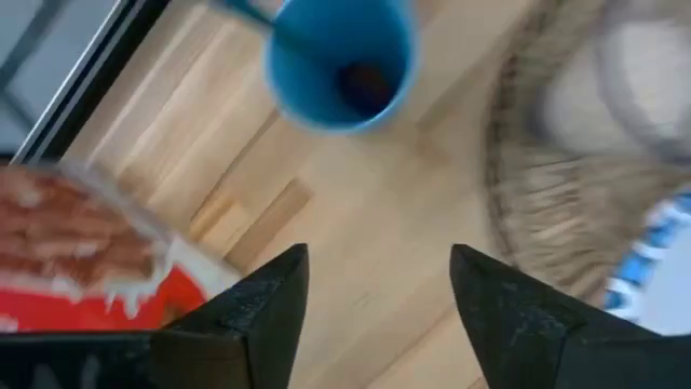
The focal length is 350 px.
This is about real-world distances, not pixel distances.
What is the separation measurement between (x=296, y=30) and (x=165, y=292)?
0.639 feet

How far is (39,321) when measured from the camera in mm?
189

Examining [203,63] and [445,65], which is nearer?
[445,65]

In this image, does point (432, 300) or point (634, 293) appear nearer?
point (634, 293)

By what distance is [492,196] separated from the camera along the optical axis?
0.26 metres

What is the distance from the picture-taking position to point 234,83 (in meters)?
0.29

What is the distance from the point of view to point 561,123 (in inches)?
7.43

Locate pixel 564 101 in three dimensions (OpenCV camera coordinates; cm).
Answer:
(11.5, -5.1, 18.4)

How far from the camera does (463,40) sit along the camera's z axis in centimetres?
25.6

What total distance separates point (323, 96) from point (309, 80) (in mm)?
15

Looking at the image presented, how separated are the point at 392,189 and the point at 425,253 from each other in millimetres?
57

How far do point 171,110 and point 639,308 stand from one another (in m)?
0.39

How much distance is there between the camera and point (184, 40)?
299mm

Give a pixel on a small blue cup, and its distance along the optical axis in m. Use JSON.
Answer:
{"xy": [340, 59], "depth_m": 0.247}

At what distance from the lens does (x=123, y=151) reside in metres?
0.32

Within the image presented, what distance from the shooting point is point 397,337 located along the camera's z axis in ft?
0.94

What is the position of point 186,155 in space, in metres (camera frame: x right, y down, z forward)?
(-0.144, -0.038, 0.309)
